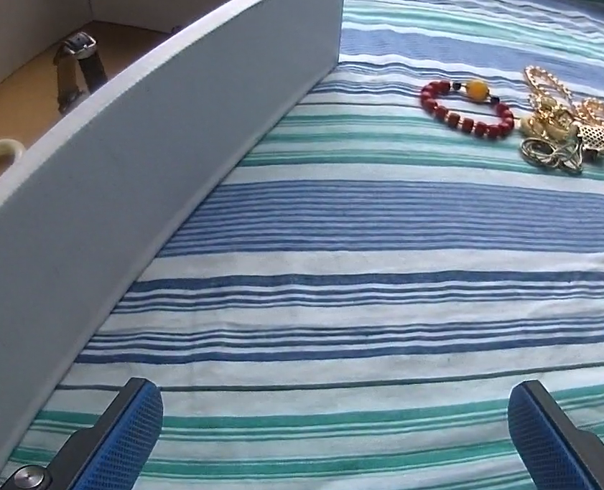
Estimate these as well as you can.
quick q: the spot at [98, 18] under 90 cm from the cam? yes
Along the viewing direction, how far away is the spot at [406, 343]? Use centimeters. approximately 20.7 cm
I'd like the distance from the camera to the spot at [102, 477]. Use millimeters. approximately 78 mm
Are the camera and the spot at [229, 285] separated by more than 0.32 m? no
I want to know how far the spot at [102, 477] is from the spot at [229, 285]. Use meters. approximately 0.152 m
